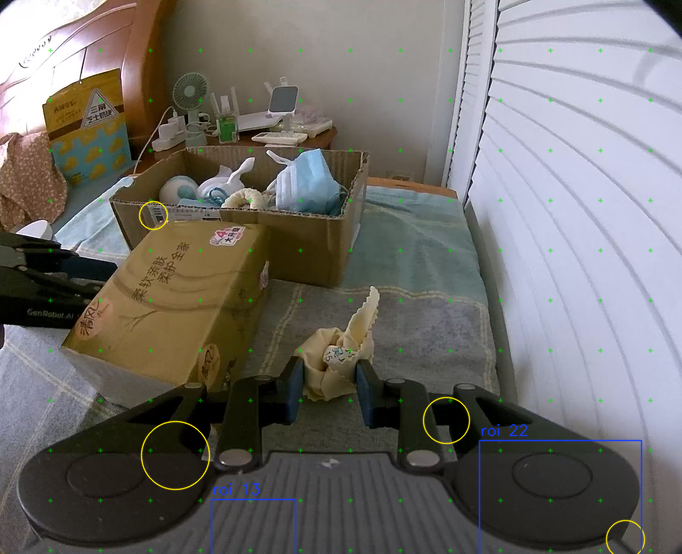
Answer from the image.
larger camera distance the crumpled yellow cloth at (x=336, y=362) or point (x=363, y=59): point (x=363, y=59)
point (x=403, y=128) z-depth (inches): 32.3
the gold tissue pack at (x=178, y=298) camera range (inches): 6.2
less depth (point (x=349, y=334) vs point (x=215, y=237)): point (x=349, y=334)
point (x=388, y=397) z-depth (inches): 3.7
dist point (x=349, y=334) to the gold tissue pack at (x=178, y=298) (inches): 3.7
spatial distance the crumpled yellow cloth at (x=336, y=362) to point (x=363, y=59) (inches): 34.8
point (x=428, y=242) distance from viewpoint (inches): 11.5
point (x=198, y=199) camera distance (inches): 11.2
